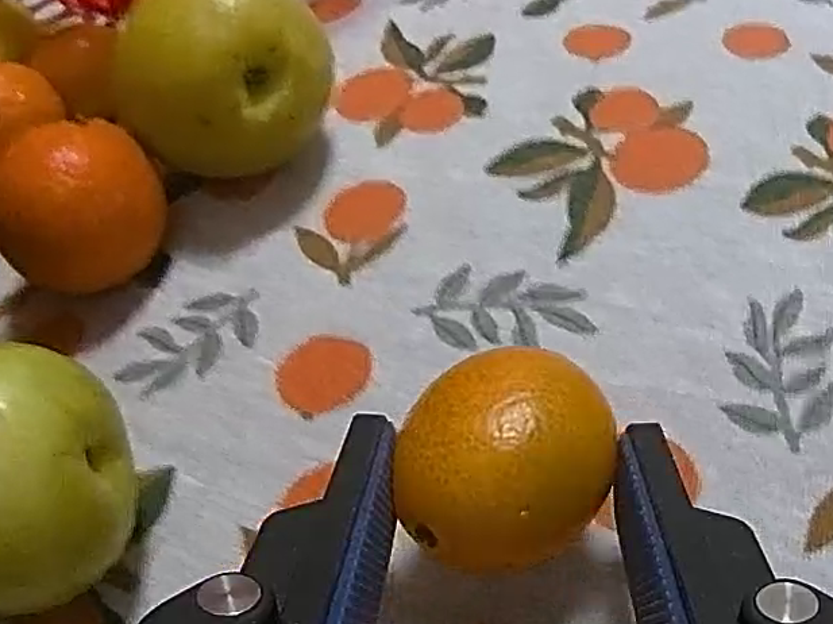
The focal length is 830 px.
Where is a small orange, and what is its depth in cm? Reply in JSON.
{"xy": [506, 459], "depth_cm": 10.9}
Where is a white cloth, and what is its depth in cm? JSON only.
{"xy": [662, 34], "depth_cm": 25.2}
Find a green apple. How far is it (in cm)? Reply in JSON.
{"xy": [223, 70], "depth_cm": 18.5}
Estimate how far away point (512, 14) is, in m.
0.270
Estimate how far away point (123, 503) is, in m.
0.135
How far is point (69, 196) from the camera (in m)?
0.172
